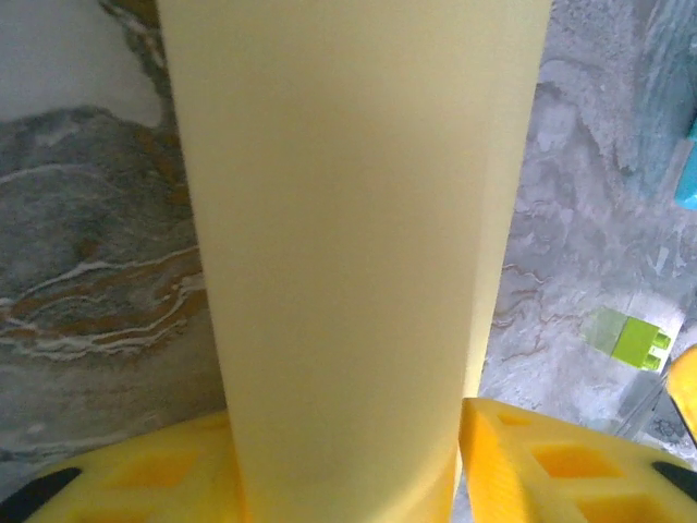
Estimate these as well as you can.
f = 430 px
When the point at (x=319, y=462) and the point at (x=627, y=420) are compared by camera distance, the farther is the point at (x=627, y=420).
Looking at the point at (x=301, y=476) and the point at (x=256, y=62), the one further back is the point at (x=301, y=476).
The point at (x=126, y=461) sits 2.6 inches from the camera.
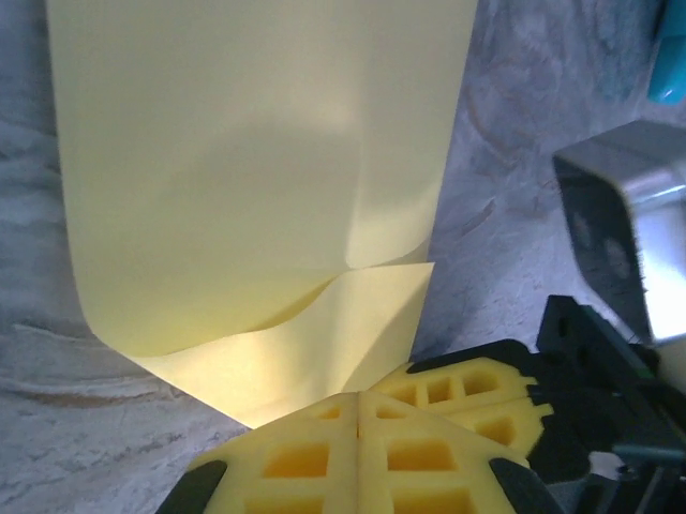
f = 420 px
When the point at (x=508, y=336) and the point at (x=516, y=72) are compared by camera distance, the farther is the point at (x=508, y=336).
Looking at the point at (x=212, y=457) and the point at (x=430, y=139), the one further back is the point at (x=430, y=139).
The point at (x=197, y=262) sits 3.3 inches from the camera.
